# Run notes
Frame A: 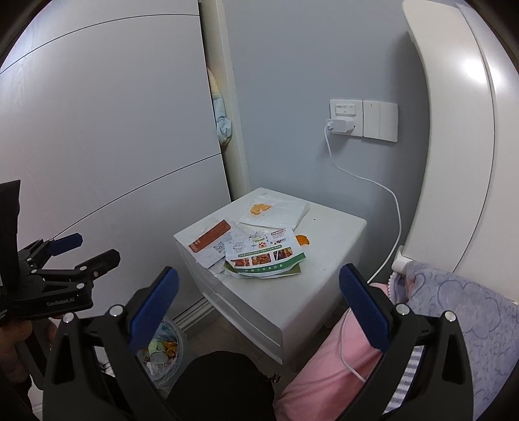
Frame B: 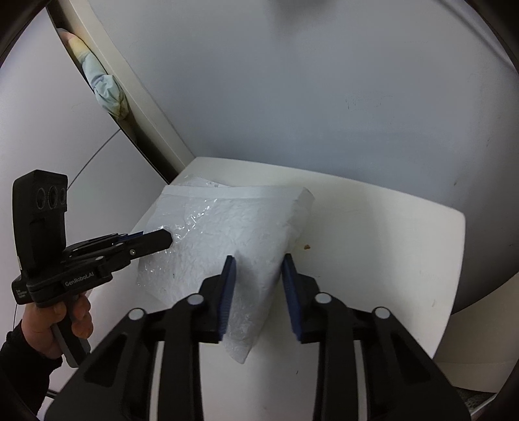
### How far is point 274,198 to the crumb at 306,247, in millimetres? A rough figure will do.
The direct distance between point 274,198 and the crumb at 306,247 works out to 49 mm.

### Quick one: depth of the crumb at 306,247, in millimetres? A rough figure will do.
In camera coordinates, the crumb at 306,247 has a depth of 159 mm.

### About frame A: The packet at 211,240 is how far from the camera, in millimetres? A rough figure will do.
Measured from the camera, the packet at 211,240 is 444 mm away.

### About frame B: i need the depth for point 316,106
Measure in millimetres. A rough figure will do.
The camera is separated from point 316,106 by 162 mm.

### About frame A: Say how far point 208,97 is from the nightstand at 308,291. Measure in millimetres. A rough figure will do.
The distance from point 208,97 to the nightstand at 308,291 is 623 mm.

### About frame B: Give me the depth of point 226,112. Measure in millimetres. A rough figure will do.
Seen from the camera, point 226,112 lies at a depth of 235 mm.

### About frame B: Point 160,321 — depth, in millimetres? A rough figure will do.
The camera is separated from point 160,321 by 68 mm.

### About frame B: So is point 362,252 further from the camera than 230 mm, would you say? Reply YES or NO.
NO

